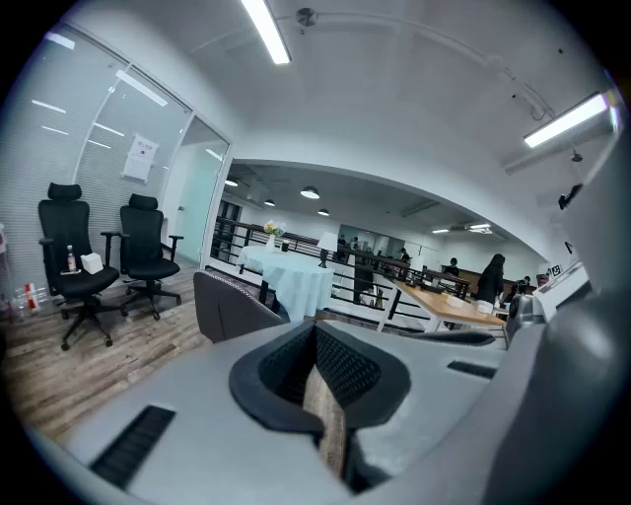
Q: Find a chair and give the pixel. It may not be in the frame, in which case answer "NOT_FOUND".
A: x=230, y=307
